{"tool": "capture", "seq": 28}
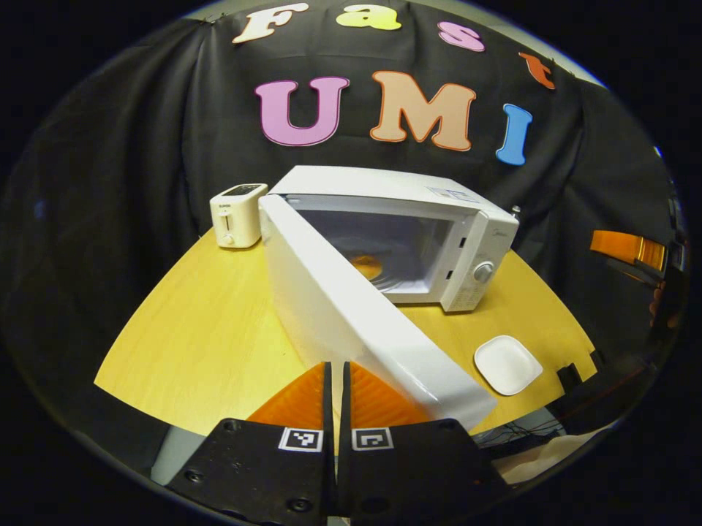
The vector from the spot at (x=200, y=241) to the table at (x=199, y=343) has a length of 430 mm.
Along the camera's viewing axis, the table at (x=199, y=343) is 320 mm out.
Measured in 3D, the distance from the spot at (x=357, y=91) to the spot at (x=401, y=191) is 525 mm.
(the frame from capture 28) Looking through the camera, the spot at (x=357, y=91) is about 542 mm away.
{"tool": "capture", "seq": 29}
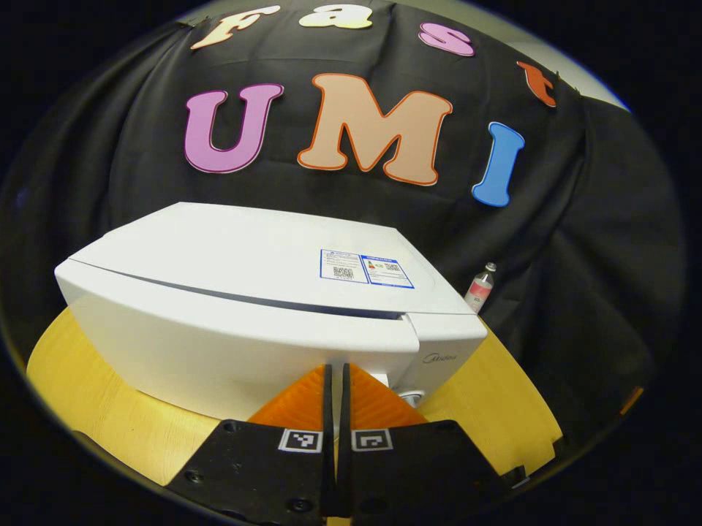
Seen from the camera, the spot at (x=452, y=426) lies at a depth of 65 mm.
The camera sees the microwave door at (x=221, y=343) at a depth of 120 mm.
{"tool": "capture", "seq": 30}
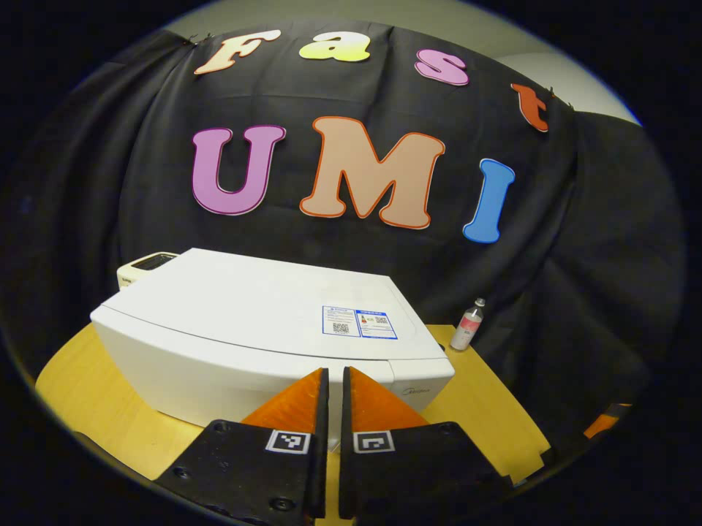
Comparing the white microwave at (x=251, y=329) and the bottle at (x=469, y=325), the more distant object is the bottle.
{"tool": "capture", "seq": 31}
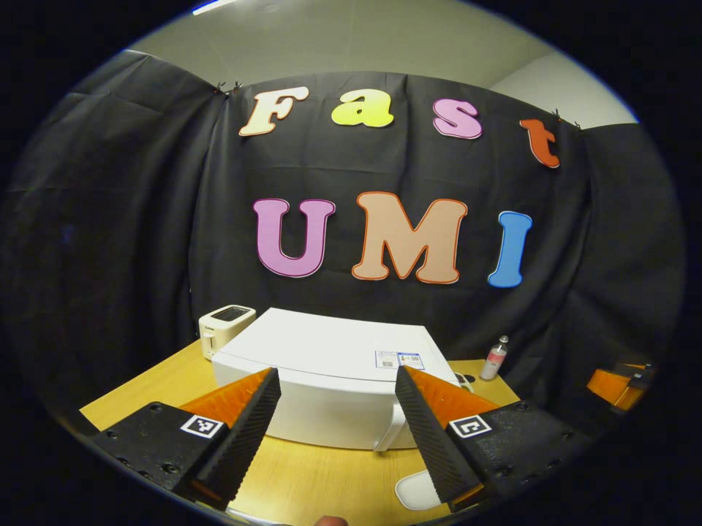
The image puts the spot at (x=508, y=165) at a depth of 625 mm.
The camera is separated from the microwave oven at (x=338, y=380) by 294 mm.
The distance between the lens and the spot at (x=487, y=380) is 570 mm.
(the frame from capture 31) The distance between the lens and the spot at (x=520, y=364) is 670 mm.
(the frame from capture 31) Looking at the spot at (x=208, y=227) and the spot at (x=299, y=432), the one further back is the spot at (x=208, y=227).
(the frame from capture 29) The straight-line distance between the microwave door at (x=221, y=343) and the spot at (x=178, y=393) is 153 mm.
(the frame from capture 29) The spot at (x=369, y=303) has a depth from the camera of 164 mm.
